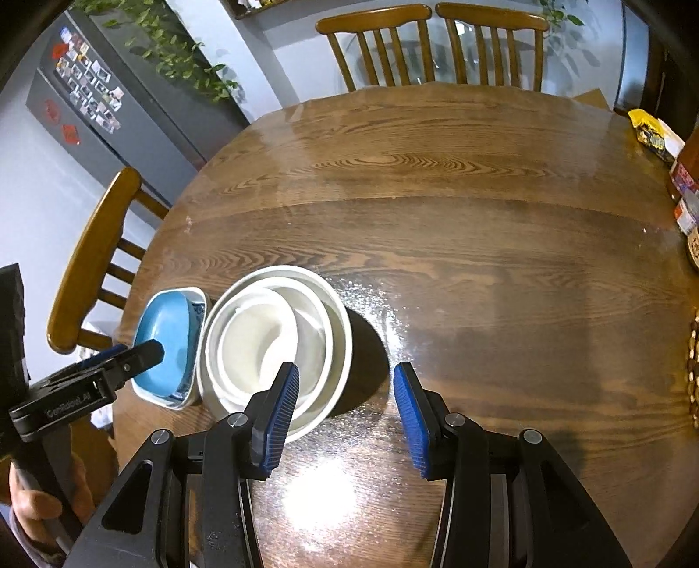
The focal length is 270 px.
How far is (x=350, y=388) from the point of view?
0.21 metres

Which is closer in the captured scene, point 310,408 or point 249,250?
point 310,408

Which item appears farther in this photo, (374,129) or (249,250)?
(374,129)

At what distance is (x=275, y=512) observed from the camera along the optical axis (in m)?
0.17

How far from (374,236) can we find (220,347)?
7.14 inches

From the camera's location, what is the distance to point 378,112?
39.0 centimetres

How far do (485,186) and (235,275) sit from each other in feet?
1.02

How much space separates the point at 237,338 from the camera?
209mm

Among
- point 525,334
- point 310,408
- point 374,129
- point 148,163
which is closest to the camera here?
point 310,408

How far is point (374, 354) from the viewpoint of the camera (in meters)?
0.22

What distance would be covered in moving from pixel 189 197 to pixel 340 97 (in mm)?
365

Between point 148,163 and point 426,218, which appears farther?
point 148,163

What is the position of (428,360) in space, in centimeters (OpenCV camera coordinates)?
(6.4, 6.1, 20.5)

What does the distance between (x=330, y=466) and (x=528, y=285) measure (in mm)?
232

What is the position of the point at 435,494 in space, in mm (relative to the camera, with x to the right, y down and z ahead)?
(67, 159, 153)

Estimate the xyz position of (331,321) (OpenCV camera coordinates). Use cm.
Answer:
(-1.2, 2.6, 18.2)

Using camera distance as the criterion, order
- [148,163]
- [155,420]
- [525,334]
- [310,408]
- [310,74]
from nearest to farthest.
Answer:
[310,408]
[525,334]
[155,420]
[148,163]
[310,74]

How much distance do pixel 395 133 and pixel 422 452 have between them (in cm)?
39.4

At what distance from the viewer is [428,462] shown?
0.07m

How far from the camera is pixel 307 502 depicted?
17.4 cm

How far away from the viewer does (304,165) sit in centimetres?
36.9

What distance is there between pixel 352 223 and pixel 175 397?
0.27m

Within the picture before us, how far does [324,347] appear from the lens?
6.91 inches
